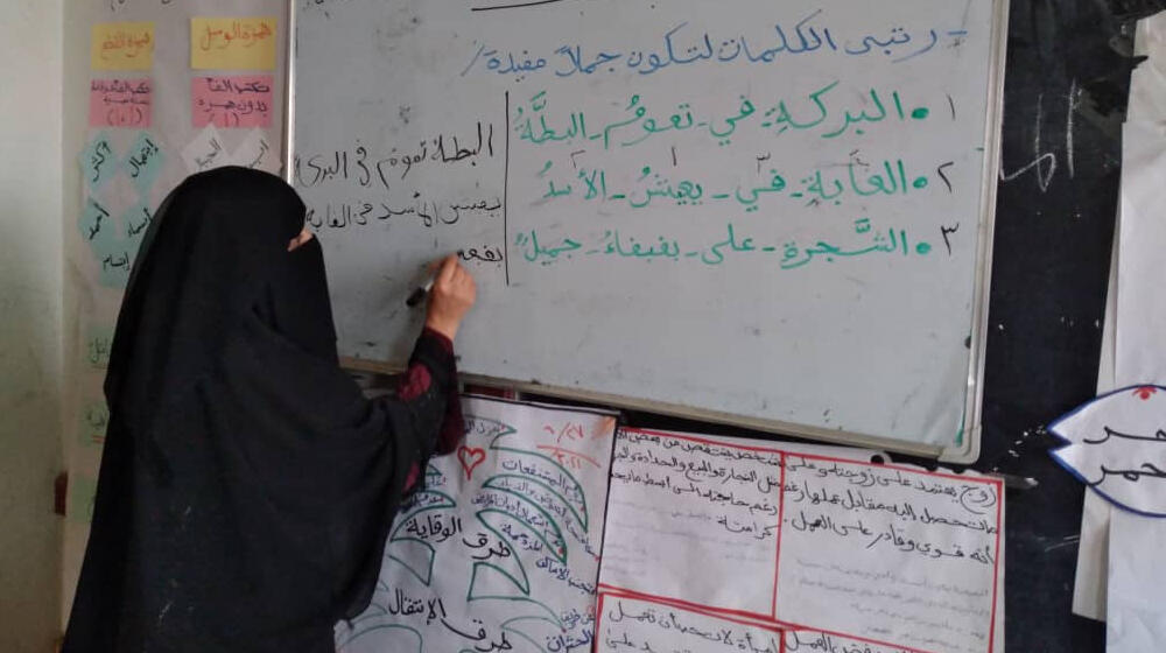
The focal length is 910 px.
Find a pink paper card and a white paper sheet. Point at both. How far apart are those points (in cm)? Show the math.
Pink paper card: at (232, 100), depth ≈ 191.0 cm
White paper sheet: at (1094, 503), depth ≈ 129.5 cm
Offset across the image ≈ 162.4 cm
Depth offset = 191.0 - 129.5 = 61.5 cm
Distance = √(offset across the image² + depth offset²) = √(162.4² + 61.5²) = 173.7 cm
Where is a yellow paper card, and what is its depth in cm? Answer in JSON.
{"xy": [232, 43], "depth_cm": 190.2}
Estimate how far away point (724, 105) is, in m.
1.425
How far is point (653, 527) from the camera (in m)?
1.527
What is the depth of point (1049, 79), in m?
1.296
